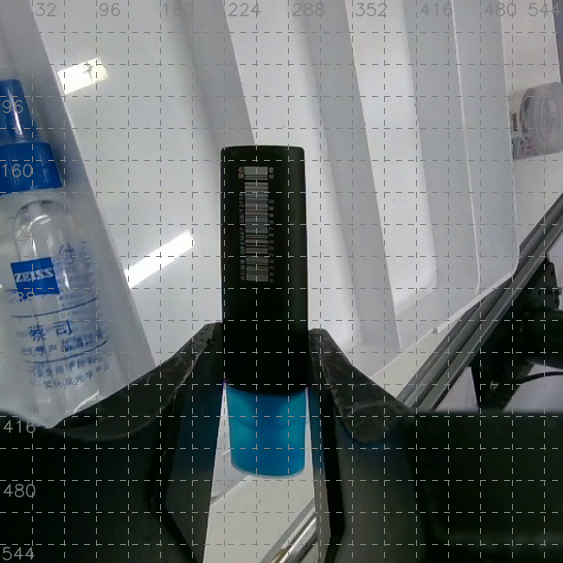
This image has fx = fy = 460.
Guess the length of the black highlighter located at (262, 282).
104 millimetres
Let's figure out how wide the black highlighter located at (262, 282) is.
26 millimetres
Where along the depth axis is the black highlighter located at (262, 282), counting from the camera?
134 millimetres
